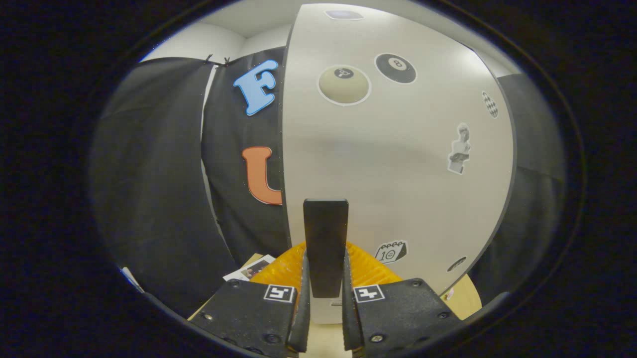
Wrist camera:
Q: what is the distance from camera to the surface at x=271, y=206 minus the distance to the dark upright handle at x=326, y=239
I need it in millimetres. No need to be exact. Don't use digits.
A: Five hundred ninety-one millimetres.
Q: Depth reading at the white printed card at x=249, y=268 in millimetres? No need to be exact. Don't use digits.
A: Four hundred ninety-one millimetres.
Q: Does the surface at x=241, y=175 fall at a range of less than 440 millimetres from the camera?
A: No.
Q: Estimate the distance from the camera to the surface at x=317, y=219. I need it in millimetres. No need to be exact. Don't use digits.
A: One hundred four millimetres.
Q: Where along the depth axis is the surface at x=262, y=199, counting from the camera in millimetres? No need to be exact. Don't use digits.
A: Six hundred ninety-five millimetres.
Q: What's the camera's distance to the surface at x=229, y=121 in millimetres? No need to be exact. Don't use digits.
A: Six hundred forty-six millimetres.
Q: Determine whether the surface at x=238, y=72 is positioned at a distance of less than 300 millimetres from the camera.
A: No.
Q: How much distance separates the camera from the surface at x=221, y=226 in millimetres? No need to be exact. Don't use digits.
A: Seven hundred fifty-six millimetres.
